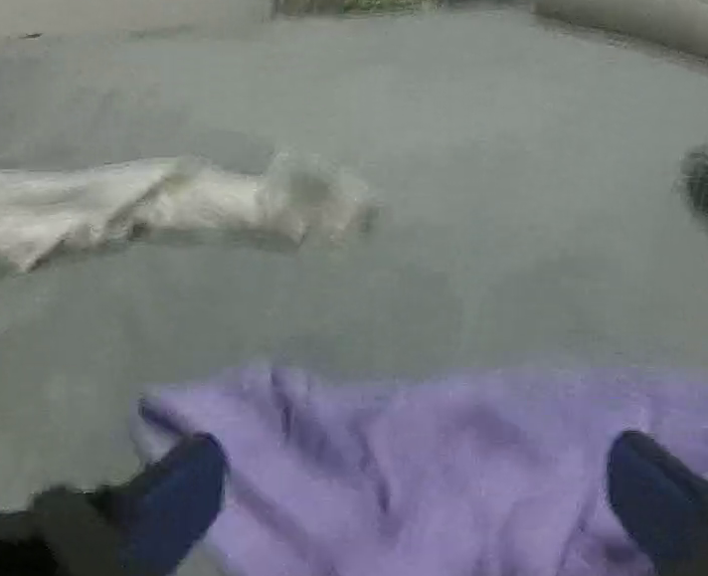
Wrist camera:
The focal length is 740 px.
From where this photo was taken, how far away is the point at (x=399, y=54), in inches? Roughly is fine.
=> 45 inches
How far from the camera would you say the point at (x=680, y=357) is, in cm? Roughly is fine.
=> 37 centimetres
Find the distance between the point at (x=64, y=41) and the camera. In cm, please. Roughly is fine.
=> 119 centimetres
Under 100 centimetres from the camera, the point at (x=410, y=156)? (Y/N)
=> Y
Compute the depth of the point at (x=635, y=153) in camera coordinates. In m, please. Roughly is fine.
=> 0.72 metres
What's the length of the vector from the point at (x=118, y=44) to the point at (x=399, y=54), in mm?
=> 478 millimetres
